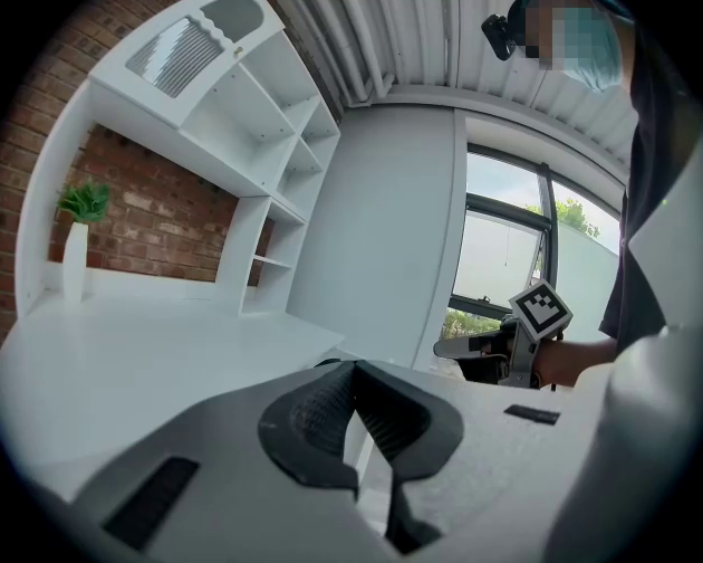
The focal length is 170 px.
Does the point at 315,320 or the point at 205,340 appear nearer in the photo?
the point at 205,340

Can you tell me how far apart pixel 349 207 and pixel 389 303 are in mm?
746

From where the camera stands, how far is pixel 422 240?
3.367 ft

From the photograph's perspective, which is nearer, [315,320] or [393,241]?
[393,241]

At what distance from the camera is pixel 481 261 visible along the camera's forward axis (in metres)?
1.196

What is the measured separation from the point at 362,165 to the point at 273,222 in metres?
0.827

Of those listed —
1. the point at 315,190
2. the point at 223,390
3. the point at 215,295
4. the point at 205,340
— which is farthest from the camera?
the point at 315,190

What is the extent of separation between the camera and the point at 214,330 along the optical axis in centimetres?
45.0

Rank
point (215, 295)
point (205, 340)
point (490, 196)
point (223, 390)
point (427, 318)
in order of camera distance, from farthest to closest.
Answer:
point (490, 196) → point (427, 318) → point (215, 295) → point (205, 340) → point (223, 390)

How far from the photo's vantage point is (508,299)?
1.112 metres

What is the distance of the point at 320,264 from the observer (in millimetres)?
1204

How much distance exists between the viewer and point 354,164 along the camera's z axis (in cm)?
121.1

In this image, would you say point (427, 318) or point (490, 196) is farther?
point (490, 196)

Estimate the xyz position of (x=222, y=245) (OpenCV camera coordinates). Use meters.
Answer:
(-0.679, -0.190, 0.753)

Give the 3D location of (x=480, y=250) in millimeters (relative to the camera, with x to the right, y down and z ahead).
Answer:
(1083, -256, 1204)

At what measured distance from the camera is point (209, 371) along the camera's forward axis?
0.278 meters

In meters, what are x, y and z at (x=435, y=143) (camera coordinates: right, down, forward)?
(0.677, -1.108, 1.042)

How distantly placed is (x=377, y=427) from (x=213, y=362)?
42.7 cm

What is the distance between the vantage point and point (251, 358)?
397 millimetres

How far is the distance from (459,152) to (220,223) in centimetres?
169.5

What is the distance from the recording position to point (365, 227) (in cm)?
113.2

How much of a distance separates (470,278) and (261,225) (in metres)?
1.483

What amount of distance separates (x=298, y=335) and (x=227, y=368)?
351 mm
